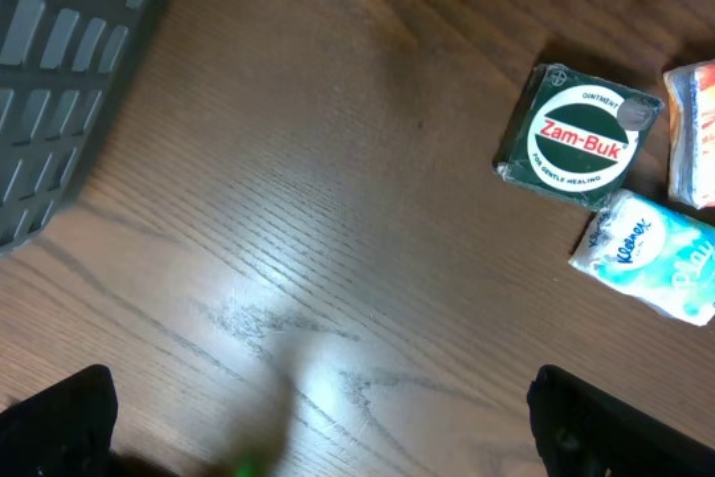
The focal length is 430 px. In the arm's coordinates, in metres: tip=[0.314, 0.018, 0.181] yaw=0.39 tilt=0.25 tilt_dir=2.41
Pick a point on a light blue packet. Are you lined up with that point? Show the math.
Light blue packet: pixel (657, 256)
Where the gripper would land: (348, 223)
Error right in the picture: about 0.171 m
Error up in the picture: about -0.005 m
Picture right, in the arm's axes = (cos(yaw), sin(yaw)) = (cos(0.39), sin(0.39)) = (0.925, 0.380)
Picture up, in the arm's axes = (-sin(yaw), cos(yaw)) = (-0.380, 0.925)
Move = error right * picture right + error up * picture up = 0.171 * (0.925, 0.380) + (-0.005) * (-0.380, 0.925) = (0.160, 0.060) m
New position = tip + move = (0.314, 0.018) + (0.160, 0.060) = (0.474, 0.078) m
Distance to move = sqrt(0.160^2 + 0.060^2) = 0.171 m
Lined up (within 0.02 m)? 0.171 >= 0.02, so no
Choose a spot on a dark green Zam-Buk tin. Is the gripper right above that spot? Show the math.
Dark green Zam-Buk tin: pixel (577, 131)
Where the gripper would land: (348, 223)
Error right in the picture: about 0.122 m
Error up in the picture: about 0.060 m
Picture right, in the arm's axes = (cos(yaw), sin(yaw)) = (cos(0.39), sin(0.39)) = (0.925, 0.380)
Picture up, in the arm's axes = (-sin(yaw), cos(yaw)) = (-0.380, 0.925)
Move = error right * picture right + error up * picture up = 0.122 * (0.925, 0.380) + 0.060 * (-0.380, 0.925) = (0.090, 0.102) m
New position = tip + move = (0.314, 0.018) + (0.090, 0.102) = (0.404, 0.120) m
Distance to move = sqrt(0.090^2 + 0.102^2) = 0.136 m
Lined up (within 0.02 m)? 0.136 >= 0.02, so no
